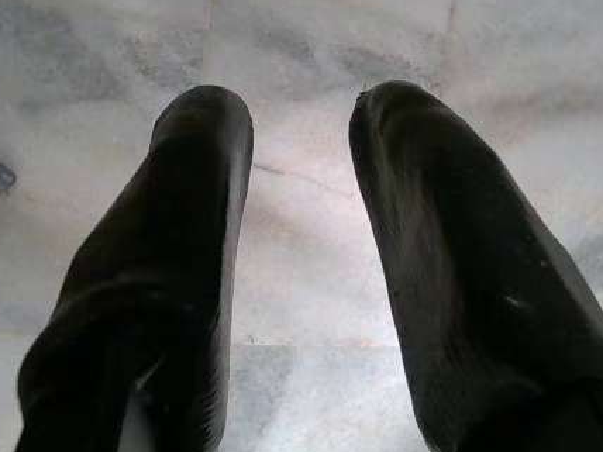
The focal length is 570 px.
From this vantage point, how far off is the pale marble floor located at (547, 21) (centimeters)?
About 71.2 centimeters
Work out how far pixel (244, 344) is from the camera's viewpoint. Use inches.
About 26.9 inches
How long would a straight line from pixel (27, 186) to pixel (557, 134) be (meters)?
About 0.649 meters
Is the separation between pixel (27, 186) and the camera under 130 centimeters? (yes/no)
Yes
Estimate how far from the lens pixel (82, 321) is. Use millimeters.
About 83 millimeters
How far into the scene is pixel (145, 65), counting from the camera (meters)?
About 0.630 meters
